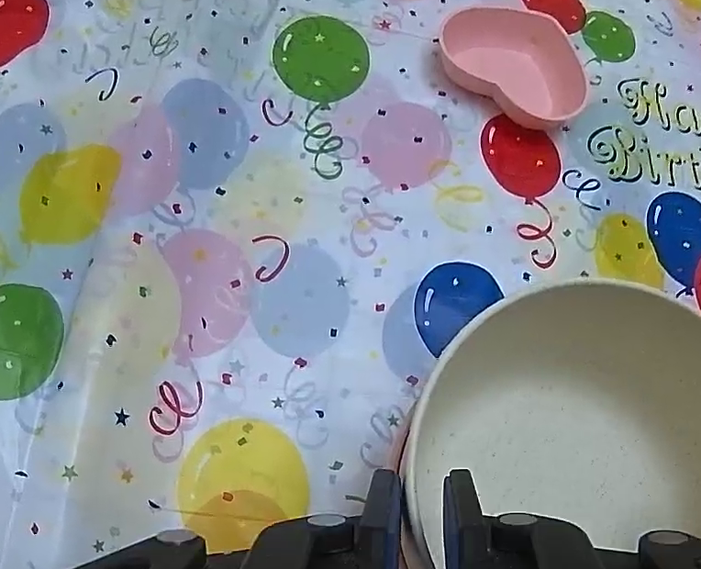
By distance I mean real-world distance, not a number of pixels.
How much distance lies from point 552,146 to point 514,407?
6.67 inches

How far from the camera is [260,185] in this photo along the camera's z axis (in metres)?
0.284

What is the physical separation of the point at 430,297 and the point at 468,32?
142 millimetres

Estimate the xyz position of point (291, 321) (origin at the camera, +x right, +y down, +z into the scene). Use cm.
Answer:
(-2.3, 1.4, 26.2)

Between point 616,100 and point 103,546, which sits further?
point 616,100

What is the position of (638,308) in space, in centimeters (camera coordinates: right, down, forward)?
(7.9, 0.6, 17.9)

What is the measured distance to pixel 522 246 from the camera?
0.944 ft

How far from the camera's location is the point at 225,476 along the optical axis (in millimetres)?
234

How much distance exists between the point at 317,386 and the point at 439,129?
0.133 meters

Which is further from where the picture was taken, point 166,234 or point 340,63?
point 340,63

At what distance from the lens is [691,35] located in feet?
1.219

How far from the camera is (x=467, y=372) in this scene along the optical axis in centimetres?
17.8

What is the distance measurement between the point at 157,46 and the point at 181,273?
0.115 metres

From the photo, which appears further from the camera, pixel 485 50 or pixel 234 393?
pixel 485 50

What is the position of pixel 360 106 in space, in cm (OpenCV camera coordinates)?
(0.3, -8.1, 30.8)

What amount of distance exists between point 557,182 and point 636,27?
0.463ft

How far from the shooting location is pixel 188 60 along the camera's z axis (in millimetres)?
285

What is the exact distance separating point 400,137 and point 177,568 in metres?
0.245

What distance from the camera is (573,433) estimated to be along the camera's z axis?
0.191m

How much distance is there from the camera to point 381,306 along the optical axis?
268mm

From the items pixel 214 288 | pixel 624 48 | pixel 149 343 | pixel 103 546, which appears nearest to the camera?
pixel 103 546

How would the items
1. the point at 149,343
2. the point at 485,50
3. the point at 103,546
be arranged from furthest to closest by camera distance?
1. the point at 485,50
2. the point at 149,343
3. the point at 103,546

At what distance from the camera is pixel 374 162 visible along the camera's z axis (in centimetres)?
29.7
